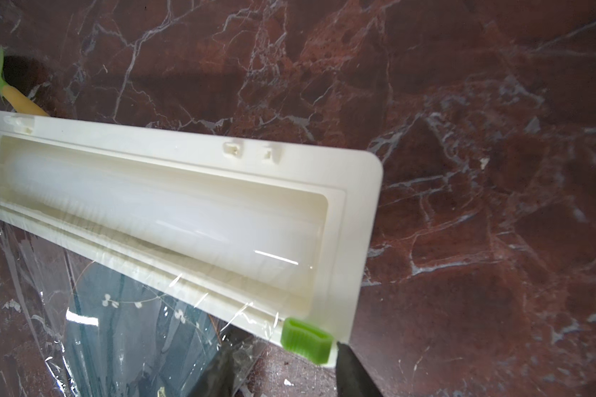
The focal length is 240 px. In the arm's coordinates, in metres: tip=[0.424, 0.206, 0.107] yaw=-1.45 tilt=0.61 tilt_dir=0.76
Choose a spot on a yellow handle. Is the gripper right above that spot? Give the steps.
Yellow handle: at (22, 103)
Where the gripper would land: (293, 340)
Offset right in the image ≈ -0.378 m
Offset up in the image ≈ 0.181 m
Image right, in the arm's axes = (cos(yaw), sin(yaw)) = (cos(-1.45), sin(-1.45)) = (0.121, -0.993)
Image up, in the arm's axes = (-sin(yaw), cos(yaw)) = (0.993, 0.121)
Move = offset right × image right + offset up × image up = -0.378 × (0.121, -0.993) + 0.181 × (0.993, 0.121) = (0.134, 0.397) m
Goal = tip + move = (0.424, 0.206) + (0.134, 0.397) = (0.558, 0.603) m
Distance to move = √(0.134² + 0.397²) = 0.419 m
Lined up (within 0.02 m)? 0.419 ≥ 0.02, so no
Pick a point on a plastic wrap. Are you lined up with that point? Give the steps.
Plastic wrap: at (129, 346)
Where the gripper would land: (293, 340)
Offset right in the image ≈ -0.219 m
Offset up in the image ≈ -0.082 m
Image right, in the arm's axes = (cos(yaw), sin(yaw)) = (cos(-1.45), sin(-1.45)) = (0.121, -0.993)
Image up, in the arm's axes = (-sin(yaw), cos(yaw)) = (0.993, 0.121)
Move = offset right × image right + offset up × image up = -0.219 × (0.121, -0.993) + (-0.082) × (0.993, 0.121) = (-0.108, 0.208) m
Goal = tip + move = (0.424, 0.206) + (-0.108, 0.208) = (0.316, 0.414) m
Distance to move = √((-0.108)² + 0.208²) = 0.234 m
Lined up (within 0.02 m)? 0.234 ≥ 0.02, so no
